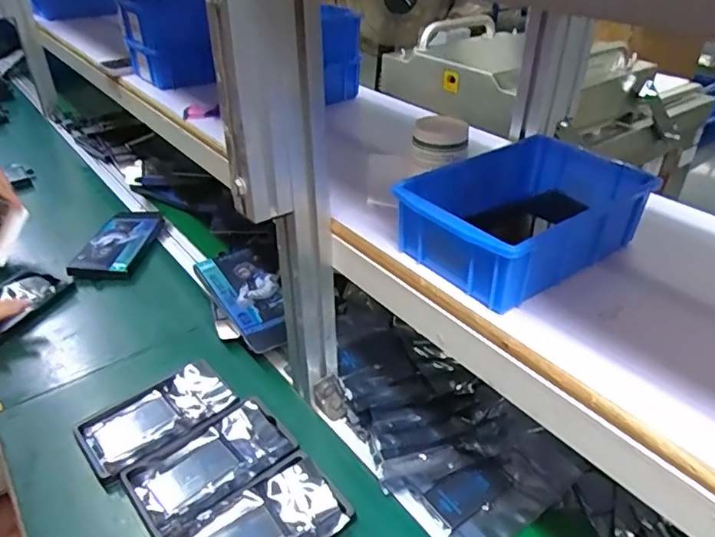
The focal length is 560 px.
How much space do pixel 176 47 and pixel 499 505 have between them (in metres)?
0.771

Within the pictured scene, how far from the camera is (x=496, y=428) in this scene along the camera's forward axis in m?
0.587

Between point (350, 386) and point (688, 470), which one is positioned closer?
point (688, 470)

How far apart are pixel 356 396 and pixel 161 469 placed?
0.214m

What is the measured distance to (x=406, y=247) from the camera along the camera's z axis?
1.583ft

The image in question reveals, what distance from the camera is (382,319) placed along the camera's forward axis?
0.708 meters

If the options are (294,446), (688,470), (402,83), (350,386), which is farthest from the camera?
(402,83)

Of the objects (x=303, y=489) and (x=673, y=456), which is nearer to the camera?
(x=673, y=456)

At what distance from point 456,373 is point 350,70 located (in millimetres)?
451

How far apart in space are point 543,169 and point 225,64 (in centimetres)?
31.6

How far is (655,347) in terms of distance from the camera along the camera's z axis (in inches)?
16.38

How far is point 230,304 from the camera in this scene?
72.4 cm

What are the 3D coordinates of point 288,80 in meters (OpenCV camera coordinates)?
(-0.055, -0.151, 0.449)

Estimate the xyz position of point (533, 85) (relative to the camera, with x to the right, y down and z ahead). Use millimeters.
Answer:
(205, -213, 653)

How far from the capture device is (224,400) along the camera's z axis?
0.630 metres

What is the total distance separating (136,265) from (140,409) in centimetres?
31.8

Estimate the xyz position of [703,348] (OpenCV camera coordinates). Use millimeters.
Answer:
(251, 58, 407)

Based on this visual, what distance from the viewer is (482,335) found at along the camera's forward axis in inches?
16.61

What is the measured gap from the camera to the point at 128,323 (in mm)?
756

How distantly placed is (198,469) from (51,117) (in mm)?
1029

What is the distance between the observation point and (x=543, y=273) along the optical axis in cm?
42.4

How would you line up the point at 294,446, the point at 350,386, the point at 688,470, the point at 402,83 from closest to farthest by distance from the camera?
the point at 688,470
the point at 294,446
the point at 350,386
the point at 402,83

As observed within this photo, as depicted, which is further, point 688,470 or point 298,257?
point 298,257
